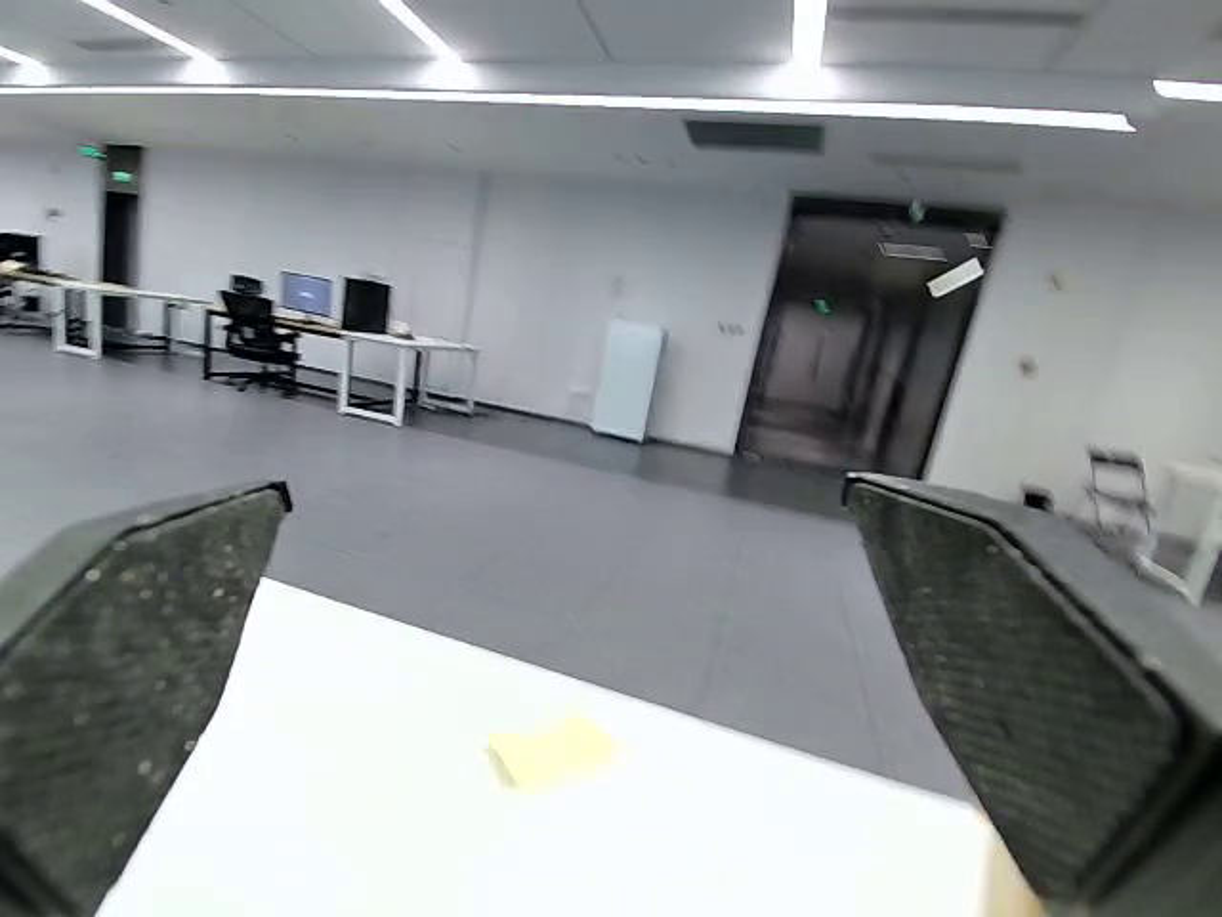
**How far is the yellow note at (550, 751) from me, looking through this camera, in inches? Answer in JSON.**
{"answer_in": 16.5}

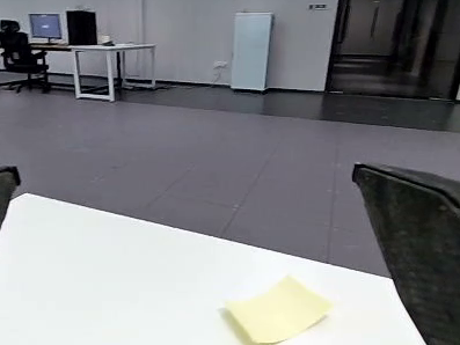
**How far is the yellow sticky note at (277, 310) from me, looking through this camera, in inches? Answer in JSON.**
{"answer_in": 12.0}

